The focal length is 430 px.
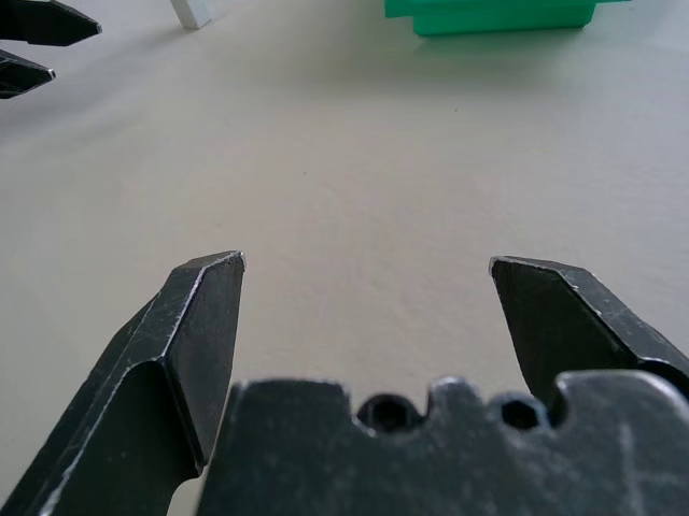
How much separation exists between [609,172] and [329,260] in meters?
0.122

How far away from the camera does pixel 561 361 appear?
0.247ft

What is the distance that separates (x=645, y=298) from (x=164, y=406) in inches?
5.82

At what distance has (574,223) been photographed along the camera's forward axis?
16.4 cm

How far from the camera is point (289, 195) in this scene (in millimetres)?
206

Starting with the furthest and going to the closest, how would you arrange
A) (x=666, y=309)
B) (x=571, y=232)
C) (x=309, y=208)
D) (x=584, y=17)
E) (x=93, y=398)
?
(x=584, y=17)
(x=309, y=208)
(x=571, y=232)
(x=666, y=309)
(x=93, y=398)

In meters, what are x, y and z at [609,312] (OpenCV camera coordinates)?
(0.042, 0.009, 0.066)

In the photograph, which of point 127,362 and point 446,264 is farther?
point 446,264

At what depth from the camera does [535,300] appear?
8.3 centimetres

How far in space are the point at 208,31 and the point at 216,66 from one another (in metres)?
0.073

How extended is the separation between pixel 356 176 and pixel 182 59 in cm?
21.8

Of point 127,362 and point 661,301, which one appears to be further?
point 661,301

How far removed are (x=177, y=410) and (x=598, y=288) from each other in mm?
71

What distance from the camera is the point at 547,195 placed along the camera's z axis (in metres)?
0.175

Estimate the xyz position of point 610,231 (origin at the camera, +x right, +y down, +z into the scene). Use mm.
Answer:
(101, -10, 157)

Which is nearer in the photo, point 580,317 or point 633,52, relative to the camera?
point 580,317

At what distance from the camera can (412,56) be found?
0.262 metres

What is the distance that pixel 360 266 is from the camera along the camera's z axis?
0.170 m

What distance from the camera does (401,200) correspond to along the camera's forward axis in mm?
191

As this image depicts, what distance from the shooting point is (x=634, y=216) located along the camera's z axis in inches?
6.27

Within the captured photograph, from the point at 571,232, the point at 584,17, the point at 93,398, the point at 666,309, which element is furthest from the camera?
the point at 584,17

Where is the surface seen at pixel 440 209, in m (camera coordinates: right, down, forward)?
(0.043, -0.021, 0.183)

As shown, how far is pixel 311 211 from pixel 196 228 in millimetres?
57
